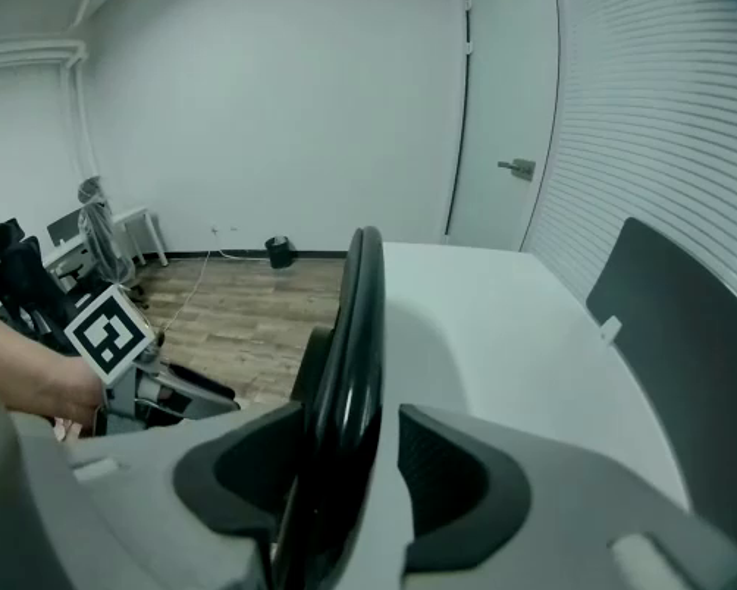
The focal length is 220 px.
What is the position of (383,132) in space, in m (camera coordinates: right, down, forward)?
(0.136, -1.223, 1.456)

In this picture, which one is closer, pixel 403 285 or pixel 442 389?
pixel 442 389

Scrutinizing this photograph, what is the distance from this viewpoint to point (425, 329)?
402 millimetres

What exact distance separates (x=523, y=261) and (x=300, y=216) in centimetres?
179.7

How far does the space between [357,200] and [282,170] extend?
2.273 ft

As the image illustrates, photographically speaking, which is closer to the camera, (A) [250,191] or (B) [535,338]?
(B) [535,338]

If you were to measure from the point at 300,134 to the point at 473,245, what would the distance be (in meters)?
1.521

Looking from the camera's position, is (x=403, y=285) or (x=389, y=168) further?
(x=389, y=168)

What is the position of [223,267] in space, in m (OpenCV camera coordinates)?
(-1.482, -0.284, 1.992)

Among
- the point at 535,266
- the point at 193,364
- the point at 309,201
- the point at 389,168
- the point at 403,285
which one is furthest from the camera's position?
the point at 309,201

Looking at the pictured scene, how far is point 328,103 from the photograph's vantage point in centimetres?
132.5

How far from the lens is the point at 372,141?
1.500 metres

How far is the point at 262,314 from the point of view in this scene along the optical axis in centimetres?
148.8

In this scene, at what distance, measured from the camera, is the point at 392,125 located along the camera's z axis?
1.418 metres

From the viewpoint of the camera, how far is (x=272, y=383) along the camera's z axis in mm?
1069

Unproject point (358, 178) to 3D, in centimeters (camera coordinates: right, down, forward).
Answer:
(-6.7, -95.7, 168.7)

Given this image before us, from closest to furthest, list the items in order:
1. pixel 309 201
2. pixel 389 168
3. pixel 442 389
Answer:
1. pixel 442 389
2. pixel 389 168
3. pixel 309 201

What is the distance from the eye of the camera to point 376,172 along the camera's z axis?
1.648 meters

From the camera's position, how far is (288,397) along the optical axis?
101.6 cm

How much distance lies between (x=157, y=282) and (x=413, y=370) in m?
2.699

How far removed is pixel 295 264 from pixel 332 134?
3.962 ft

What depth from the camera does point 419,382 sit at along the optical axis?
31.5cm

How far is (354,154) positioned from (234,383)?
1.800 metres
